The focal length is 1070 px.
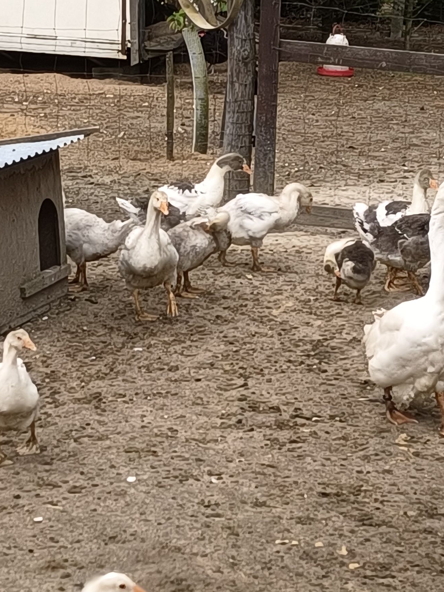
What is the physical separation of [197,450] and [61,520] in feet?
3.12

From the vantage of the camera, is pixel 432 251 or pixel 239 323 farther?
pixel 239 323

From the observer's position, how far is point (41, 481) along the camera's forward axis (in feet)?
16.8

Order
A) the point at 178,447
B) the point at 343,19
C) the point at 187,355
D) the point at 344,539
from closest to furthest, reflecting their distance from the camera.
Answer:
the point at 344,539 → the point at 178,447 → the point at 187,355 → the point at 343,19

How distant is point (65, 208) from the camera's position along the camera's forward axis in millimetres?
9430

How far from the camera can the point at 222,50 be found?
17842mm

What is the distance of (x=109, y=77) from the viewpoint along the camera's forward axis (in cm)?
1681

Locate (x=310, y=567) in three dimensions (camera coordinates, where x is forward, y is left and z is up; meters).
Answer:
(4.42, -0.36, -1.12)

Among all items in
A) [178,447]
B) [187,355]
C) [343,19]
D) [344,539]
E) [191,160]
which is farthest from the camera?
[343,19]

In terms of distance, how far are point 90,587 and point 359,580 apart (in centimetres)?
137

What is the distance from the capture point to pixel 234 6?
7.94m

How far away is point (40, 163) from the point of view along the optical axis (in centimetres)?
744

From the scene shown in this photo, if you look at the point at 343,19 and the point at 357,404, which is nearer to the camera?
the point at 357,404

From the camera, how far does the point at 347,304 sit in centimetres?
783

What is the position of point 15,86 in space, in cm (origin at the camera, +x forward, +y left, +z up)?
(1584, 305, 309)

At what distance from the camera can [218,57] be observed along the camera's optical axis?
17874mm

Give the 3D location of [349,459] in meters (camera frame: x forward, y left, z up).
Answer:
(5.41, -0.64, -0.82)

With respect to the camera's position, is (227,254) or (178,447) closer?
(178,447)

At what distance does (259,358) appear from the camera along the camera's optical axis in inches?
267

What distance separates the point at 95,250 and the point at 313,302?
163 cm

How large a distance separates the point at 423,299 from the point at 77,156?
741 centimetres

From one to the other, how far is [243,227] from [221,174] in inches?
26.5

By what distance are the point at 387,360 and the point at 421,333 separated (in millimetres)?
252
